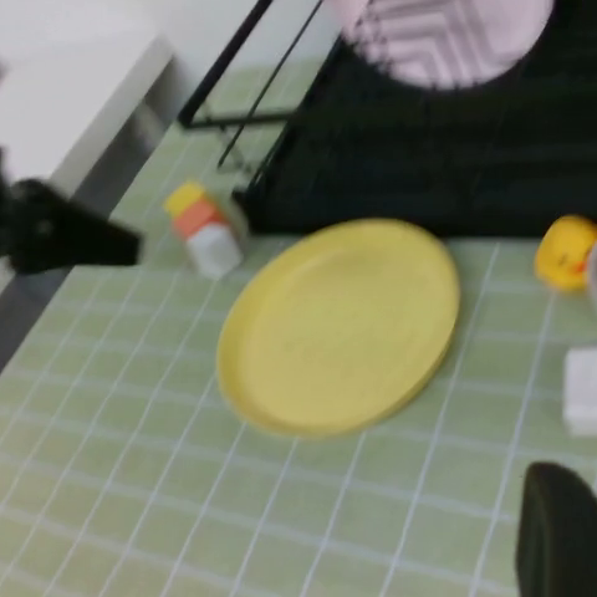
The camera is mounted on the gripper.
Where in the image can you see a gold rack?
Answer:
Gold rack not visible.
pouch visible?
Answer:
No.
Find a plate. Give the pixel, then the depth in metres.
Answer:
(342, 323), 0.53 m
